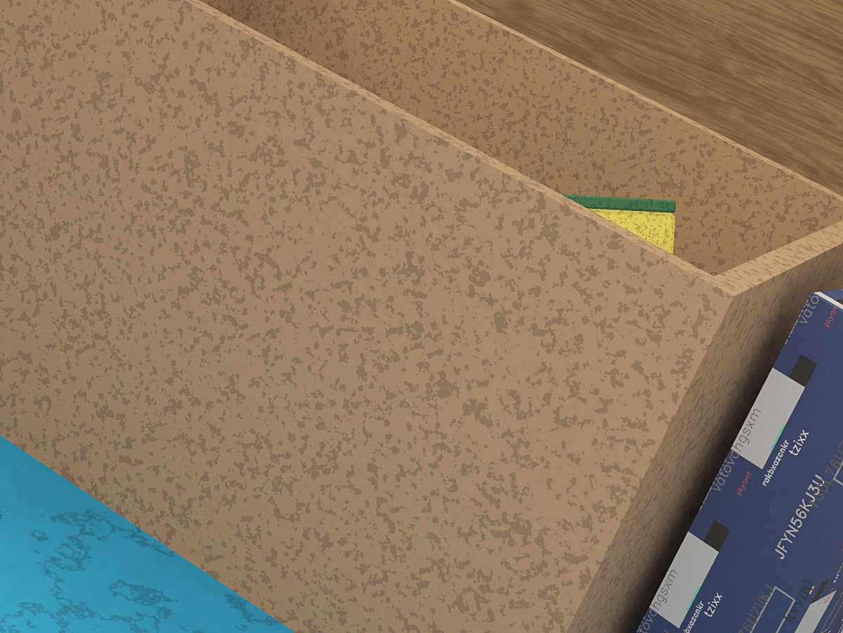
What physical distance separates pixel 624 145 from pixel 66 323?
0.336 meters

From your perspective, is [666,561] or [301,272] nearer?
[301,272]

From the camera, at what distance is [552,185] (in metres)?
0.975

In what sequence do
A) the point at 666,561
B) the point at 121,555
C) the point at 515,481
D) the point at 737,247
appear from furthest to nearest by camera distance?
1. the point at 737,247
2. the point at 666,561
3. the point at 121,555
4. the point at 515,481

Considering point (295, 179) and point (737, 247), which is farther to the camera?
point (737, 247)

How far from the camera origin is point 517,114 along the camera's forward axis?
0.978 meters

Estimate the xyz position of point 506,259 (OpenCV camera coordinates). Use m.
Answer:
(0.033, -0.022, 0.680)

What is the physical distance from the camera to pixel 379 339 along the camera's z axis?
2.324ft

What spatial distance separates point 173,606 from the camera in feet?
2.384

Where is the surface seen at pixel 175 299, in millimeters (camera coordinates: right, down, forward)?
(-105, -7, 748)

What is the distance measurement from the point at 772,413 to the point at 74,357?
0.305m

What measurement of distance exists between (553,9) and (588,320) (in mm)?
3614

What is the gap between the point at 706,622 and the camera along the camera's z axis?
76.0cm

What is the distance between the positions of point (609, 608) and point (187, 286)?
227mm

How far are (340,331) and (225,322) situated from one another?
55 millimetres

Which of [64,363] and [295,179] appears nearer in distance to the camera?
[295,179]

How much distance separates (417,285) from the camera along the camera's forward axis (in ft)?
2.289

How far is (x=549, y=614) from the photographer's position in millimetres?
693

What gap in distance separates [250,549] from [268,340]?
0.092m

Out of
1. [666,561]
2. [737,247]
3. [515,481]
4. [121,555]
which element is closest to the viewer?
[515,481]

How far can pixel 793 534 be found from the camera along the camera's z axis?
0.735m

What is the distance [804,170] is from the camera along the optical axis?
13.705 feet

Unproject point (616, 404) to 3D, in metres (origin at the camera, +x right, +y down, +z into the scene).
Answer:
(0.074, 0.034, 0.669)
